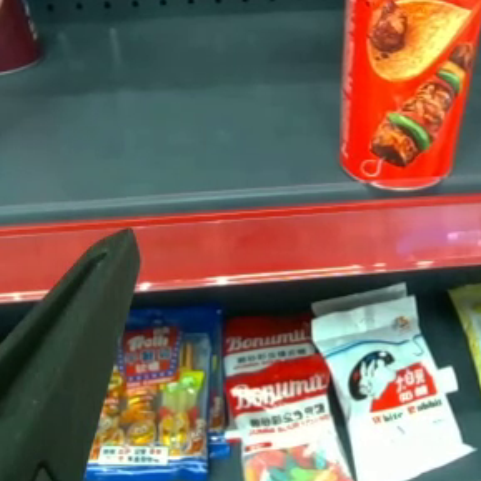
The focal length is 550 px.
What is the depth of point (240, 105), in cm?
37.1
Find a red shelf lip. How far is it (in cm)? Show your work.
Pixel: (280, 242)
Opposite edges: (309, 207), (315, 276)
Size in the image = √((315 − 309)² + (276 − 207)²) = 69 px
Physical size ≈ 3.9 cm
Depth = focal length × physical size / size in the image = 550 × 3.9 / 69 = 31.1 cm
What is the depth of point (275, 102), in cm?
37.5
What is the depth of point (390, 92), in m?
0.26
